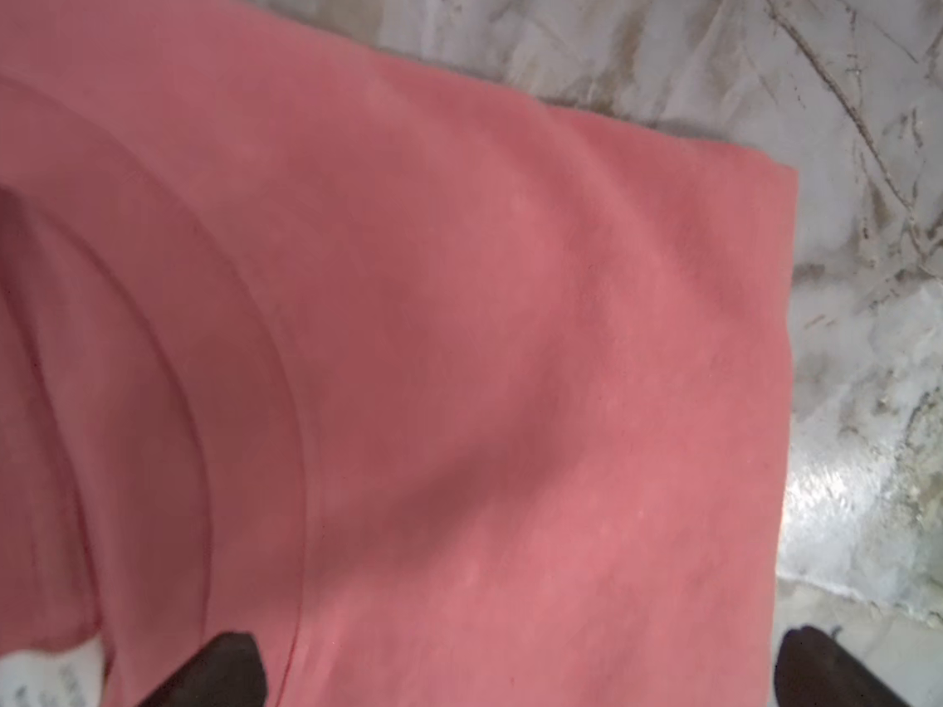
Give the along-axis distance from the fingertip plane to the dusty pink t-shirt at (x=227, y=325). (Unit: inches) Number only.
2.0
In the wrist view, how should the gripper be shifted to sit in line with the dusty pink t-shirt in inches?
2.6 to the left, 1.3 up
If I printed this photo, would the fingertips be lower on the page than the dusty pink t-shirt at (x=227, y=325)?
yes
